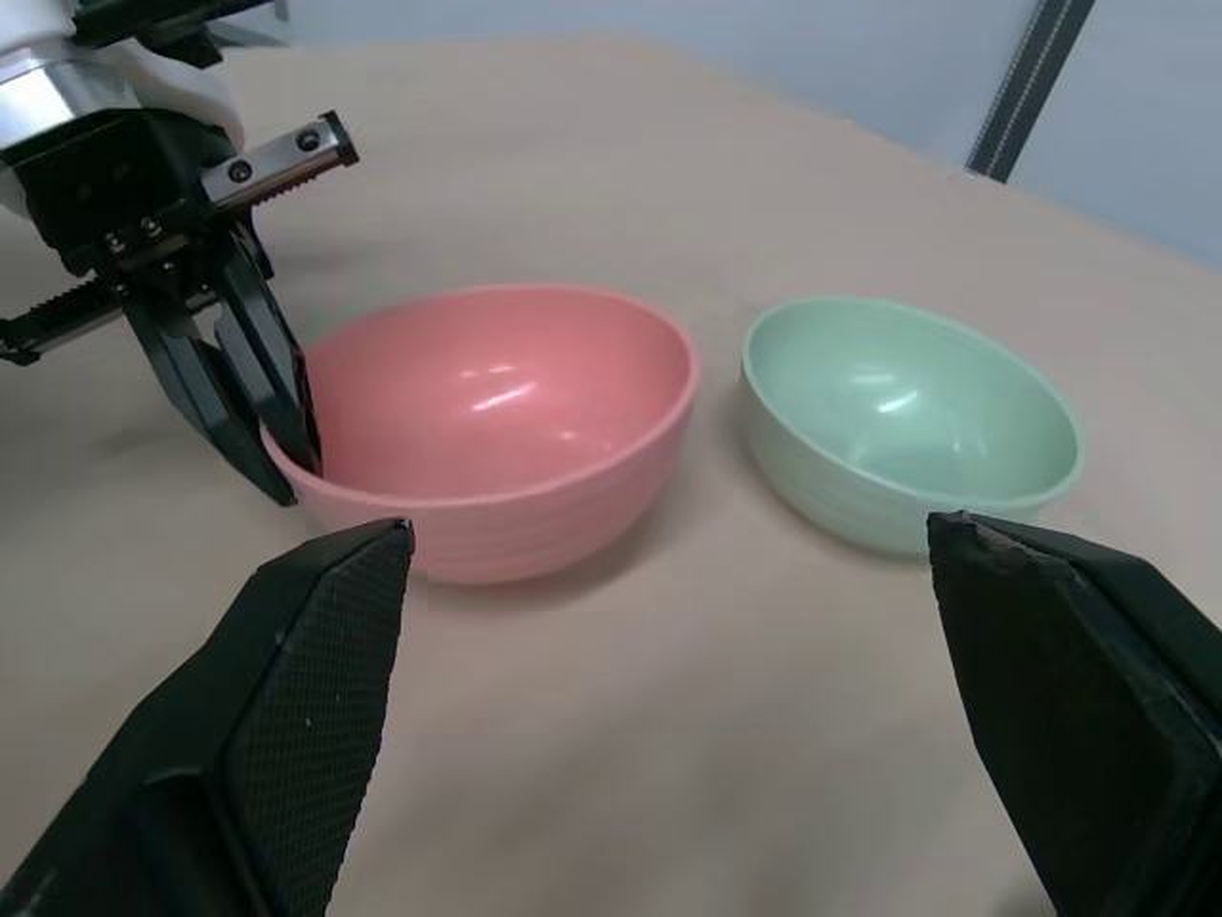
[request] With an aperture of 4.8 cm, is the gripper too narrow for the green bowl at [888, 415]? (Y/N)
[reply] Y
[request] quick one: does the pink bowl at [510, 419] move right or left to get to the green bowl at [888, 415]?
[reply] right
